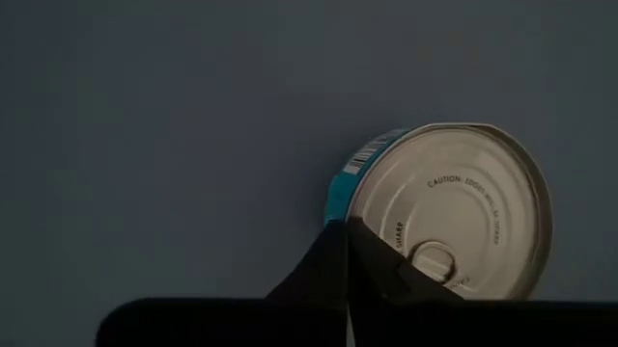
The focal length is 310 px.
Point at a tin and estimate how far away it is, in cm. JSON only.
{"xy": [440, 184], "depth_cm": 12.0}
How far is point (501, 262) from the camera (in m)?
0.127
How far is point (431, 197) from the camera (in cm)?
12.0
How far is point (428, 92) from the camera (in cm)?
15.1
